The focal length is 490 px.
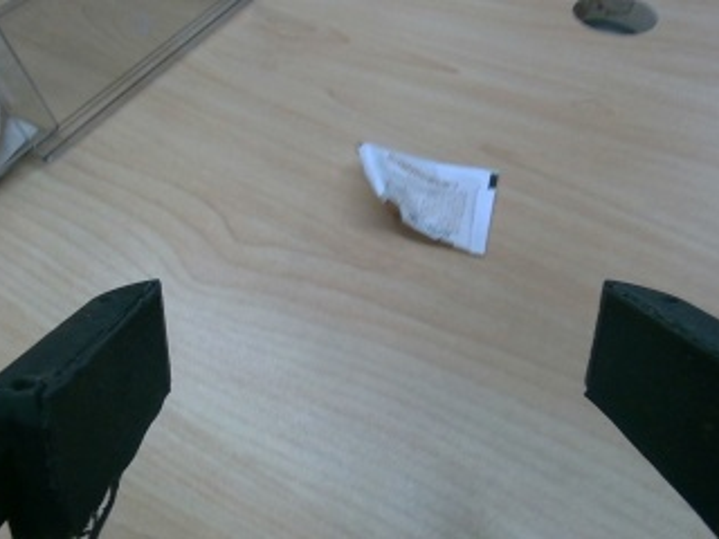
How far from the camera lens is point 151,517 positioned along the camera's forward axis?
0.151 metres

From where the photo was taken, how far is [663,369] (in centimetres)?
7.8

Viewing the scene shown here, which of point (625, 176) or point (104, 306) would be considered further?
point (625, 176)

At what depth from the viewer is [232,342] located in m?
0.185

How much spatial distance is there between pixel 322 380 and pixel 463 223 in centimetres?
9.2

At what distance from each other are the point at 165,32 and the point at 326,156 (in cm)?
16.2

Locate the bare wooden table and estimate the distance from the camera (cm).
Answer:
(311, 337), 18.6 cm

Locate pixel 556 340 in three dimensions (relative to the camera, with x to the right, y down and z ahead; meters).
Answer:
(0.073, 0.027, 0.186)

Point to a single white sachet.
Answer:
(432, 198)

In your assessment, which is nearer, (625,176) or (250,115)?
(625,176)

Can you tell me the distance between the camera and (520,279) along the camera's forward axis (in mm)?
201

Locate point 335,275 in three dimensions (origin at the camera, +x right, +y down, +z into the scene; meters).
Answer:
(-0.010, 0.002, 0.202)

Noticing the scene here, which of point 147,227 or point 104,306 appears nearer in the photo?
point 104,306

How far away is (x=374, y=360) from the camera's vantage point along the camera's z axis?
0.181m

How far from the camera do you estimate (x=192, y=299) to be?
0.642 ft

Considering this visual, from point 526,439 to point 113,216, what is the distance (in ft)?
0.645

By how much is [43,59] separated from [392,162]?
9.44 inches

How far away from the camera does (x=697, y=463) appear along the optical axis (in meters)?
0.072

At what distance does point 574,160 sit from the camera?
24.0 cm

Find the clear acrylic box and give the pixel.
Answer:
(30, 77)
